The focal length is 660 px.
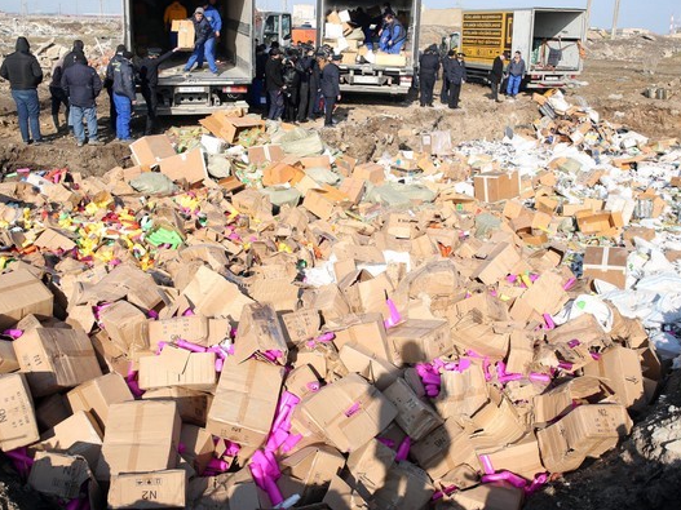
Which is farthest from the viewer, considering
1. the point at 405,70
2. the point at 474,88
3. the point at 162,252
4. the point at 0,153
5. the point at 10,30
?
the point at 10,30

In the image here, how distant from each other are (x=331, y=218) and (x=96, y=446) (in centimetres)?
451

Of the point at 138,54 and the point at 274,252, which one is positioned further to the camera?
the point at 138,54

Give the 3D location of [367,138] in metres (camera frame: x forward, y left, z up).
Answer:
(11.35, -0.47, 2.01)

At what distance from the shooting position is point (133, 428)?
3.83m

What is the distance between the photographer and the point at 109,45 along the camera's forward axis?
79.2 ft

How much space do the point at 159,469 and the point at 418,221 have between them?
4712mm

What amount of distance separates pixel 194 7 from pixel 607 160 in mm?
8115

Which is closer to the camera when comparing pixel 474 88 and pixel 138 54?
pixel 138 54

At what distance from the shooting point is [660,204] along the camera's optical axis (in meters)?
9.24

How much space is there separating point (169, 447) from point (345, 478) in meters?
1.11

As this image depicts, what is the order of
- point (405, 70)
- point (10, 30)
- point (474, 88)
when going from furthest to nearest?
point (10, 30), point (474, 88), point (405, 70)

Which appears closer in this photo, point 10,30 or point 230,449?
point 230,449

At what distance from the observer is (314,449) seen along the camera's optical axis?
4.15 meters

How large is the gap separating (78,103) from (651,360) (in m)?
7.46

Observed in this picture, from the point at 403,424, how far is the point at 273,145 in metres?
5.69

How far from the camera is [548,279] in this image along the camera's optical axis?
6.15 meters

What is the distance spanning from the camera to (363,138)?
37.1 feet

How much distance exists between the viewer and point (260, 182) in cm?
868

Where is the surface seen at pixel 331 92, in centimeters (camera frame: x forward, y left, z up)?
(1163, 16, 288)

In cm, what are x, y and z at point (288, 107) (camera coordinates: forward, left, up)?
(1204, 94, 270)

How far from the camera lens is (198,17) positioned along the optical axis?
10285 millimetres

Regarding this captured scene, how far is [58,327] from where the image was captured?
4.76 metres
